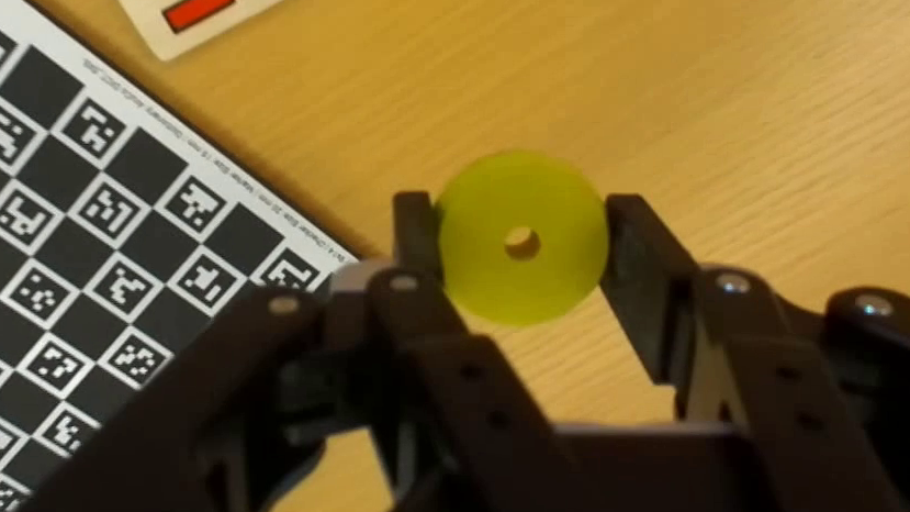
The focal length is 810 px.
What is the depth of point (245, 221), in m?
0.27
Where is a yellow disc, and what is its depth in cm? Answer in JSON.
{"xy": [520, 209], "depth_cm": 15.7}
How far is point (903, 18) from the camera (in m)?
0.25
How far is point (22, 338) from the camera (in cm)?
27.8
